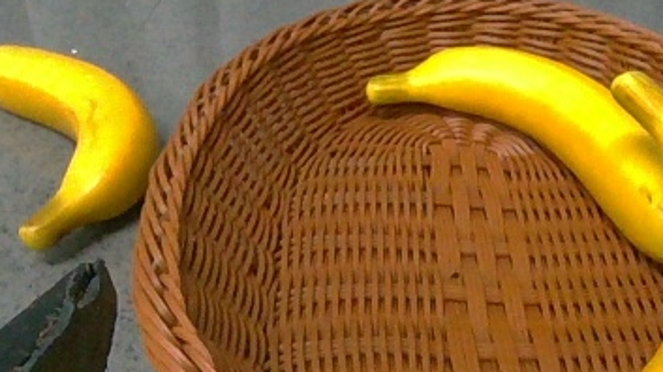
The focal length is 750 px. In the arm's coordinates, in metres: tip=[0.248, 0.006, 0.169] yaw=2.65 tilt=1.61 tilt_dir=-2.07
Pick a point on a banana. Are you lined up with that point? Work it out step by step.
Banana: pixel (66, 94)
Spot straight below the gripper: below the image
Offset right in the image ≈ -0.151 m
Offset up in the image ≈ 0.274 m
Image right, in the arm's axes = (cos(yaw), sin(yaw)) = (cos(2.65), sin(2.65)) = (-0.882, 0.472)
Image up, in the arm's axes = (-sin(yaw), cos(yaw)) = (-0.472, -0.882)
Move = offset right × image right + offset up × image up = -0.151 × (-0.882, 0.472) + 0.274 × (-0.472, -0.882) = (0.004, -0.313) m
New position = tip + move = (0.248, 0.006) + (0.004, -0.313) = (0.252, -0.307) m
Length of the move = √(0.004² + (-0.313)²) = 0.313 m
Lined up (within 0.02 m)? 0.313 ≥ 0.02, so no
